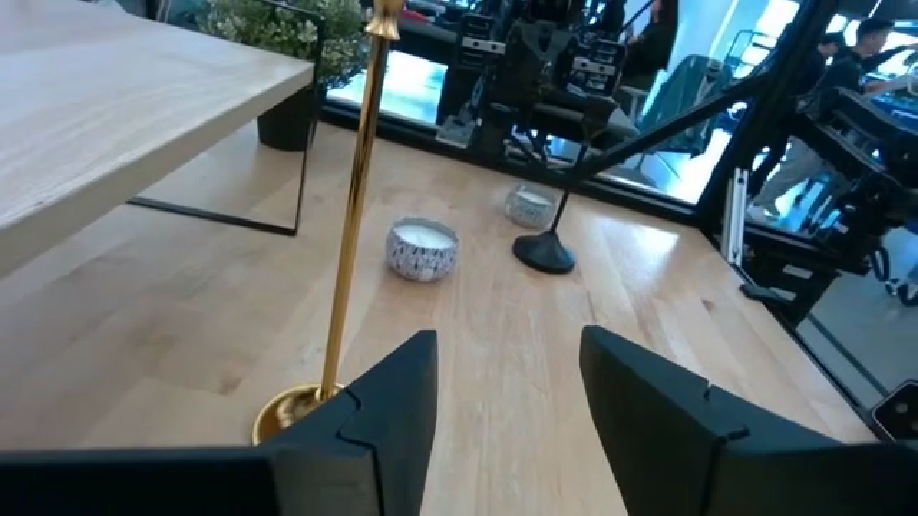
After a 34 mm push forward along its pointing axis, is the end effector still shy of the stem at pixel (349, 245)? Yes.
